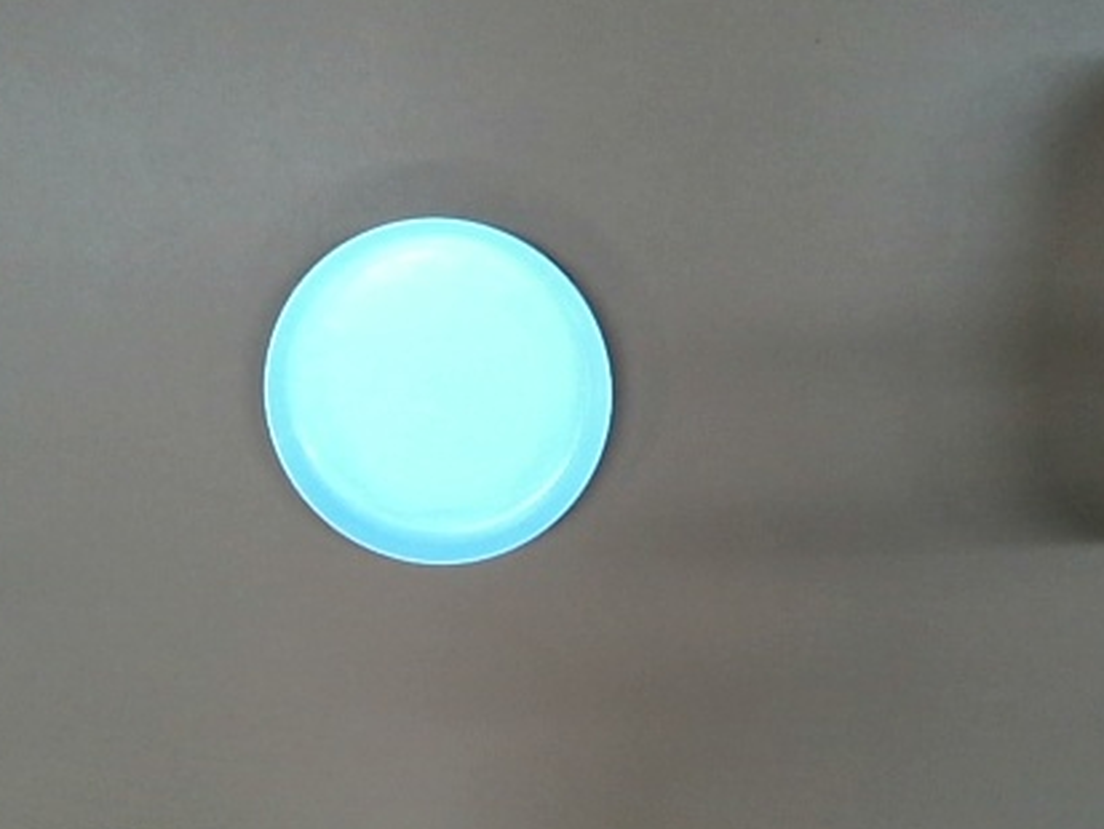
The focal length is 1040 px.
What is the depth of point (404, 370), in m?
0.56
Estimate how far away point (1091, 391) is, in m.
0.56
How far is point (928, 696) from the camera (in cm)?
60.8
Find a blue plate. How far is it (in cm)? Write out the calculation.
Pixel: (437, 359)
Edges: (265, 391), (610, 391)
Apparent span = 610 - 265 = 345 px
Actual span ~ 18.5 cm
Distance from the camera = focal length * actual span / apparent span = 1040 * 18.5 / 345 = 55.8 cm
